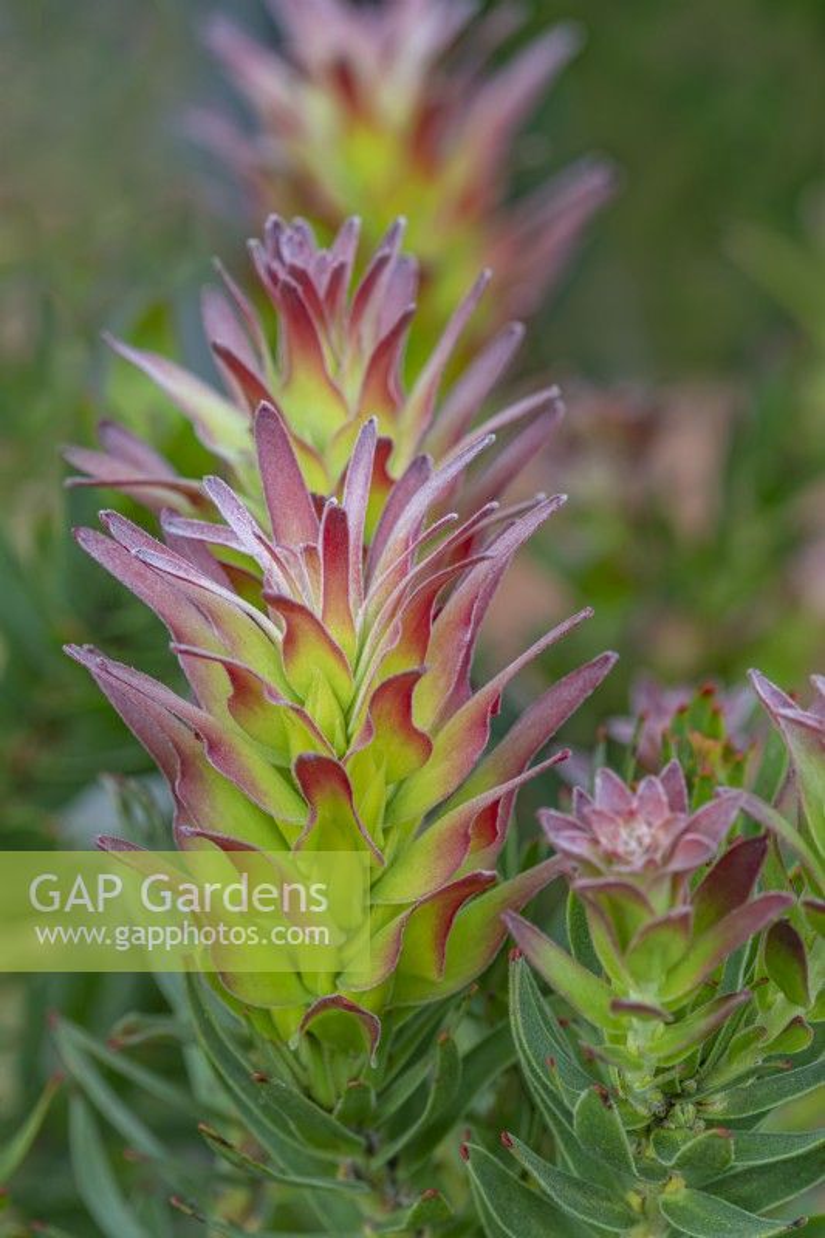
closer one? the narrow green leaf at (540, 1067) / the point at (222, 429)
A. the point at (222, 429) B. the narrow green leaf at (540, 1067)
B.
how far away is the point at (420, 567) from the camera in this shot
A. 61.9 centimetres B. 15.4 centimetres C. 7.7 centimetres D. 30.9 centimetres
D.
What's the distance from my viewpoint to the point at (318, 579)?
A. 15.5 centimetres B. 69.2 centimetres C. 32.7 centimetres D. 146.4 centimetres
C.
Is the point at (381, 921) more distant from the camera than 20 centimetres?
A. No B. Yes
B.
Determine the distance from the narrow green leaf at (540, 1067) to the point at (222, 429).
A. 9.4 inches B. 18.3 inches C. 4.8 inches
C.
